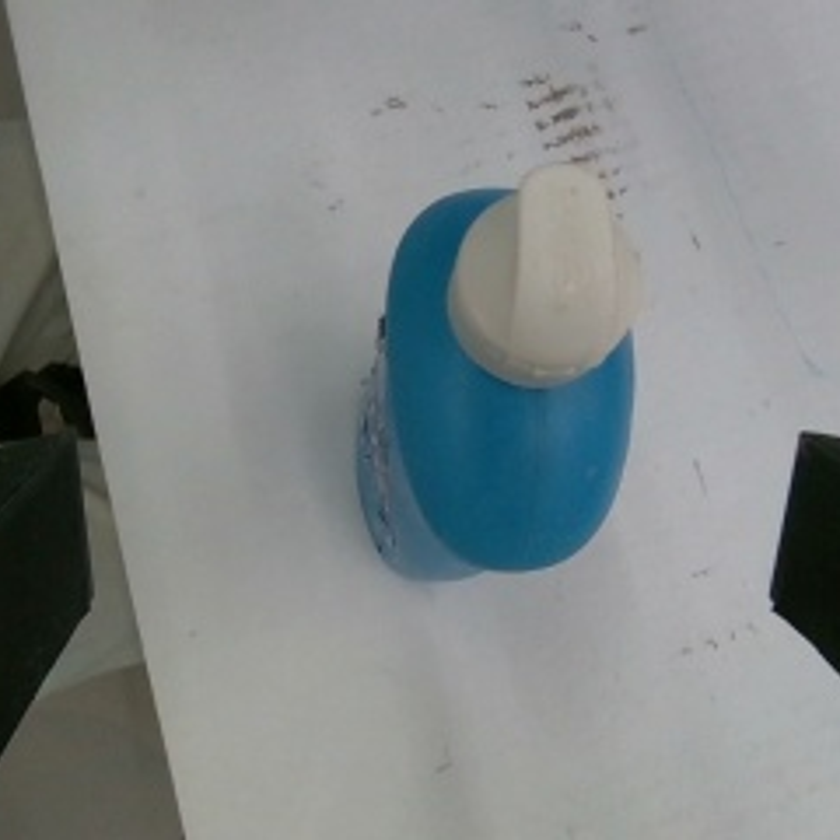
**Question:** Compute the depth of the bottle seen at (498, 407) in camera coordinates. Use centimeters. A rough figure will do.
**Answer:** It's roughly 14 centimeters from the lens.

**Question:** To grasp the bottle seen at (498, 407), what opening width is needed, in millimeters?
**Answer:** Looks like 51 millimeters.

